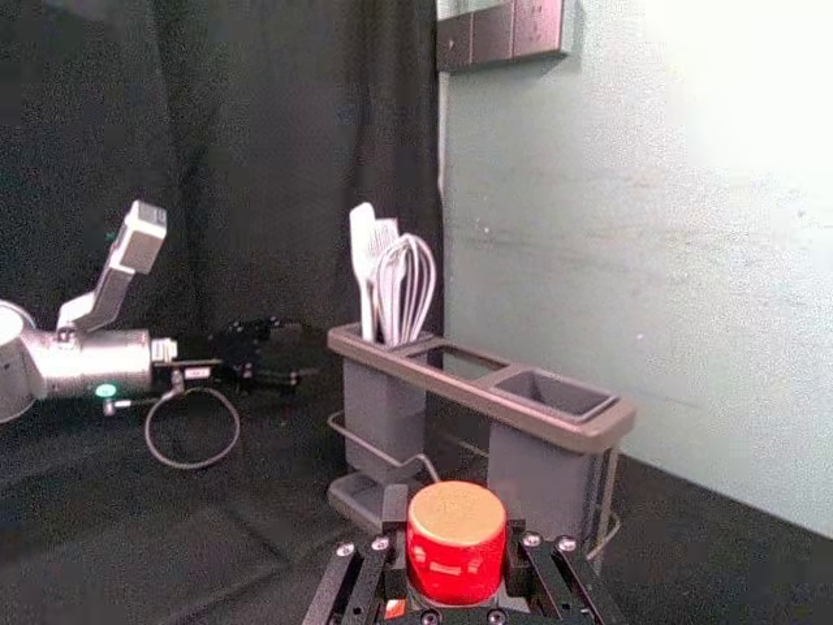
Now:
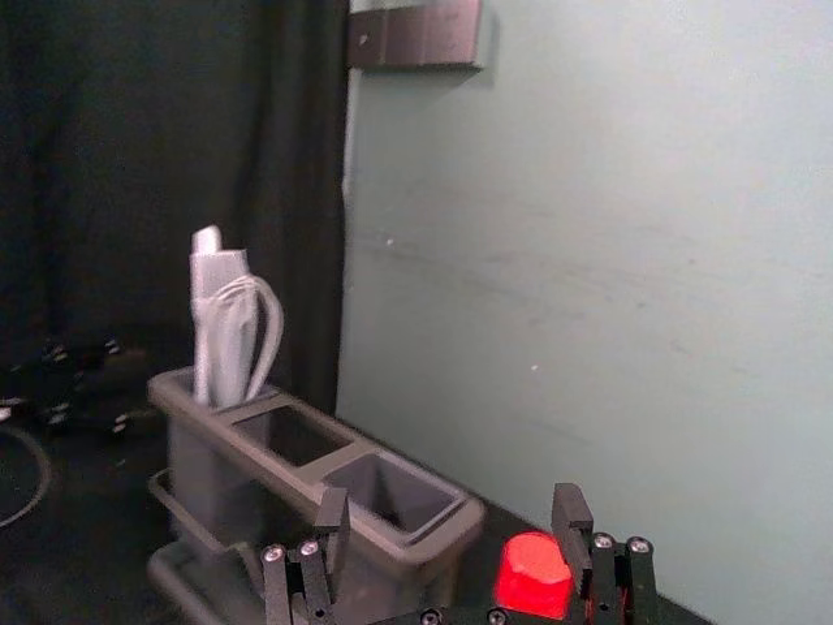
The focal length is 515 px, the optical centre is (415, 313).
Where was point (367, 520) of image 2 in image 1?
[541, 409]
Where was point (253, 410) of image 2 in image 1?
[419, 348]
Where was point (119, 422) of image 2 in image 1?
[292, 377]
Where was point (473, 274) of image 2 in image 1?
[571, 251]
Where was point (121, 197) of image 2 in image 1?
[250, 207]
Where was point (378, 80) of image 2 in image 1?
[466, 79]
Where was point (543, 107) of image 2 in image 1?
[633, 82]
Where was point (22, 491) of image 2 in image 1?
[215, 442]
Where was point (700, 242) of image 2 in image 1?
[810, 194]
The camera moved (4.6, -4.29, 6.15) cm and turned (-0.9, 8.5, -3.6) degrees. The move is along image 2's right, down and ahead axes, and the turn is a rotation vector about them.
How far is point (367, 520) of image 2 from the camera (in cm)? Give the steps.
Match in image 1: (541, 409)
Lens distortion: small
With the camera's turn undone = (541, 409) rotated by (0.9, -8.5, 3.6) degrees = (456, 404)
Parallax in y = 404 - 520 = -116 px
Pixels from centre = 404 - 313 = 91 px
Depth = (focal length × move down - pixels from centre × move ahead) / parallax = (515 × (-4.29) - 91 × 6.15) / (-116) = (-2209.35 - 559.65) / (-116) = -2769 / (-116) = 23.9 cm
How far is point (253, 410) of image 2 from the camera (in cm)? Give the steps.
Match in image 1: (419, 348)
Lens distortion: small
With the camera's turn undone = (419, 348) rotated by (0.9, -8.5, 3.6) degrees = (340, 338)
Parallax in x = 340 - 253 = 87 px
Pixels from centre = 340 - 415 = -75 px
Depth = (focal length × move right - pixels from centre × move ahead) / parallax = (515 × 4.6 - (-75) × 6.15) / 87 = (2369 - (-461.25)) / 87 = 2830.25 / 87 = 32.5 cm
